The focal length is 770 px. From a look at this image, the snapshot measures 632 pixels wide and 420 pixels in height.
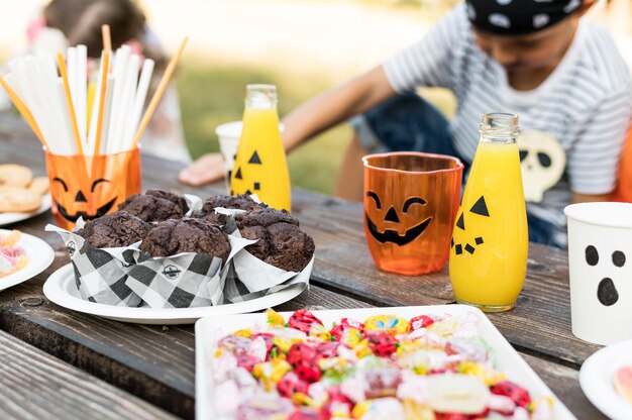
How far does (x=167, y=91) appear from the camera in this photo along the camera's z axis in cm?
339

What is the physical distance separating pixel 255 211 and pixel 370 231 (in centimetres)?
21

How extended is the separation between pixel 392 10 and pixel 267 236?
278 inches

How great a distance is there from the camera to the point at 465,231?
1.00 m

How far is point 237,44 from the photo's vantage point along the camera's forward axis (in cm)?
737

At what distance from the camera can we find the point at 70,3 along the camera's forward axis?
3.10 metres

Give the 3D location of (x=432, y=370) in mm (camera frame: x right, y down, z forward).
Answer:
(113, 156, 751)

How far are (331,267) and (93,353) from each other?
0.44 meters

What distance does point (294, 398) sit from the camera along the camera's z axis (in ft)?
2.32

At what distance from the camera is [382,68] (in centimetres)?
210

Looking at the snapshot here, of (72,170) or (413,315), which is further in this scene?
(72,170)

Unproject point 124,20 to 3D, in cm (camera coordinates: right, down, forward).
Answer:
(-76, -75, 305)

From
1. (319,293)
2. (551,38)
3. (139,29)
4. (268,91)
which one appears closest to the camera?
(319,293)

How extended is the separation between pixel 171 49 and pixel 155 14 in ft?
4.39

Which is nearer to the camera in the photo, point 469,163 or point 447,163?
point 447,163

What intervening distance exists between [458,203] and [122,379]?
542 millimetres

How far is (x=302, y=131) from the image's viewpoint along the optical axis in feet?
6.33

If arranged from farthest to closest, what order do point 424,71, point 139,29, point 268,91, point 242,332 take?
point 139,29, point 424,71, point 268,91, point 242,332

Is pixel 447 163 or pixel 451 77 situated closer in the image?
pixel 447 163

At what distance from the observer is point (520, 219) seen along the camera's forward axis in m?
0.99

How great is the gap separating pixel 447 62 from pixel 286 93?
374 centimetres

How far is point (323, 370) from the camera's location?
752mm

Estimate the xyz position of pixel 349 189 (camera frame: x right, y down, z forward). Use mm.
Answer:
(106, -65, 2428)
